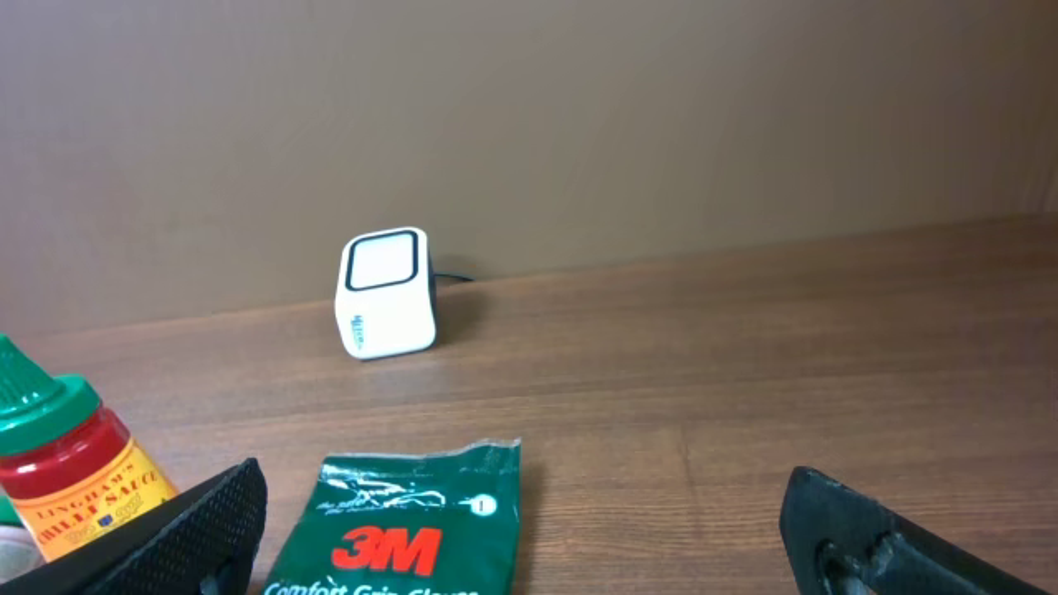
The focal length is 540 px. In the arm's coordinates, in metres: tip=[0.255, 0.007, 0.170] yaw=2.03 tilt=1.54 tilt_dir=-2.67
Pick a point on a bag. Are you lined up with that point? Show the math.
Bag: at (405, 529)
Spot straight below the gripper: below the picture
Gap right in the picture ≈ -0.094 m
Gap up in the picture ≈ 0.144 m
Picture right, in the arm's axes = (cos(yaw), sin(yaw)) = (cos(2.03), sin(2.03)) = (-0.443, 0.896)
Picture up, in the arm's axes = (-sin(yaw), cos(yaw)) = (-0.896, -0.443)
Move = gap right · picture right + gap up · picture up = -0.094 · (-0.443, 0.896) + 0.144 · (-0.896, -0.443) = (-0.087, -0.148) m
Goal = tip + move = (0.255, 0.007) + (-0.087, -0.148) = (0.168, -0.141) m
Length of the move = √((-0.087)² + (-0.148)²) = 0.172 m
Lined up (within 0.02 m)? 0.172 ≥ 0.02, so no
